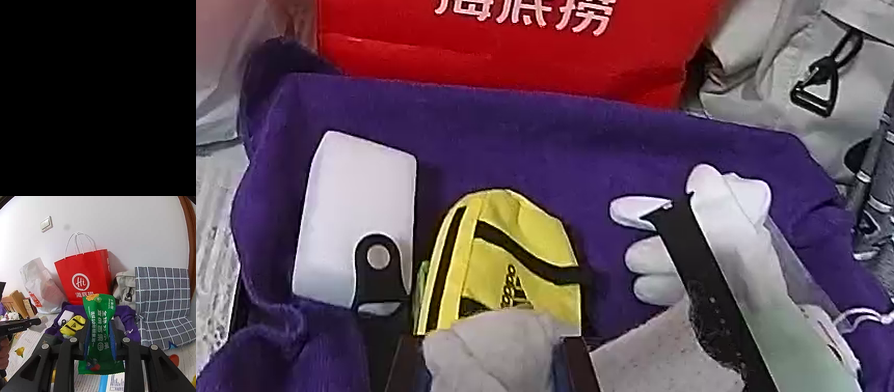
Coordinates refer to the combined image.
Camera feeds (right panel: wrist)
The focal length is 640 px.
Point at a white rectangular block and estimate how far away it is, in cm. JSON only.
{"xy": [354, 221], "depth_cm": 28.3}
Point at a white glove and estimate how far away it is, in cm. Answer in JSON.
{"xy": [720, 221], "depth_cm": 32.7}
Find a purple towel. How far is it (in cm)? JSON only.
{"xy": [553, 148], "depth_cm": 38.1}
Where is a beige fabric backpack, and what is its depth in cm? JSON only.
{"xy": [800, 33], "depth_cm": 37.4}
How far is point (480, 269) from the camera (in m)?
0.27
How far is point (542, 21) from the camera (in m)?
0.34
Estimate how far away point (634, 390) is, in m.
0.12
